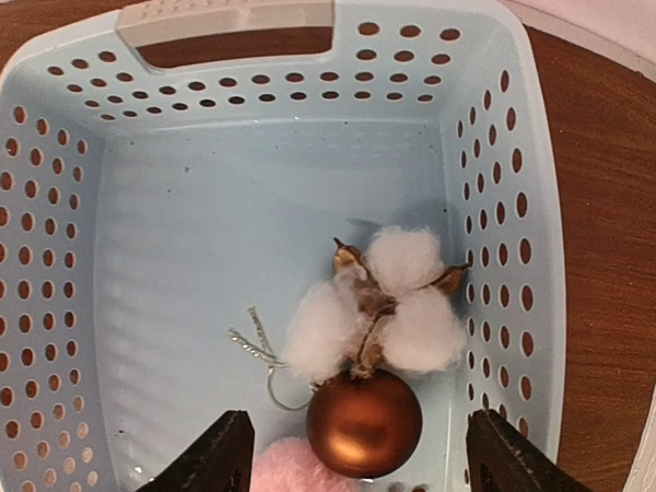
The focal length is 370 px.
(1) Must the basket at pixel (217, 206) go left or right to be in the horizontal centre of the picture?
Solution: right
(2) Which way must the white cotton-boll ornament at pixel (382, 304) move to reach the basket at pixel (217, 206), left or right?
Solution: left
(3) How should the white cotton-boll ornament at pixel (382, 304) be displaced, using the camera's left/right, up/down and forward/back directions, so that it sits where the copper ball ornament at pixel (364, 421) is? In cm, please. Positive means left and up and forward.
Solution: [0.7, -4.3, -1.7]
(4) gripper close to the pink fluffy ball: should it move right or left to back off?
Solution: right
